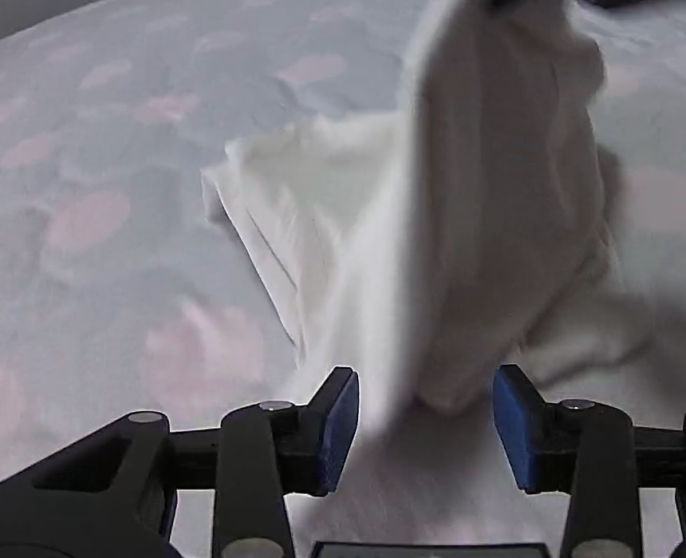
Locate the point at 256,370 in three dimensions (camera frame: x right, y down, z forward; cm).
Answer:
(-4.4, 4.6, 29.6)

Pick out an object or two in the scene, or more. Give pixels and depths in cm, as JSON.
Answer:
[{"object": "dotted bed", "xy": [28, 153], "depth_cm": 53.6}, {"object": "white garment", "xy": [490, 185], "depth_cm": 23.4}]

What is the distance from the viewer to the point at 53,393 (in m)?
0.302

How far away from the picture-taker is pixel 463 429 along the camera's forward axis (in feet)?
0.818

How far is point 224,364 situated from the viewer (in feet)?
0.990

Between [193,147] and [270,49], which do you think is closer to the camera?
[193,147]

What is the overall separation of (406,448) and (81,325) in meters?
0.213

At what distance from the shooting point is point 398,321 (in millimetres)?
209

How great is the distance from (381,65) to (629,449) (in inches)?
20.66

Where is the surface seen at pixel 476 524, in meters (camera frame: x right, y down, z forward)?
(0.050, 0.097, 0.216)

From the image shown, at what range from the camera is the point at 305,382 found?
0.879 feet

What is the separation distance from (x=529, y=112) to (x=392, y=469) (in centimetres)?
15.9

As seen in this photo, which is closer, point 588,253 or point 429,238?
point 429,238

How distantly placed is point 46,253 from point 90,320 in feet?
0.321

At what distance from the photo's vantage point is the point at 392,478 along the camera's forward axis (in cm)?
23.8

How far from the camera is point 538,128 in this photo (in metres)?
0.233

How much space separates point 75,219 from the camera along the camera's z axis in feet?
1.401

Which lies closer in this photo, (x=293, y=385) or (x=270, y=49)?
(x=293, y=385)
